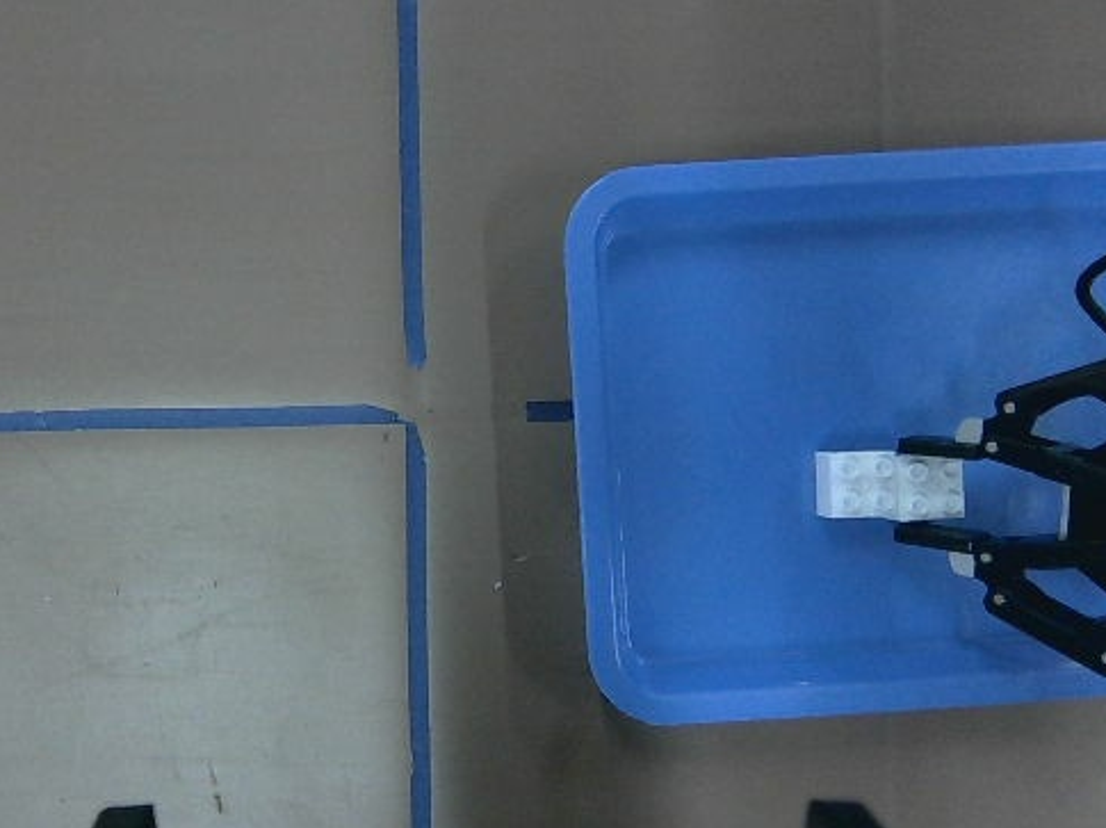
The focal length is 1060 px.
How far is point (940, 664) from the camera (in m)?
0.515
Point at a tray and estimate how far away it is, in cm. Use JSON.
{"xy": [781, 311], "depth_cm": 53.3}
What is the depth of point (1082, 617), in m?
0.452
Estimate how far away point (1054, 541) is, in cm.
45.7
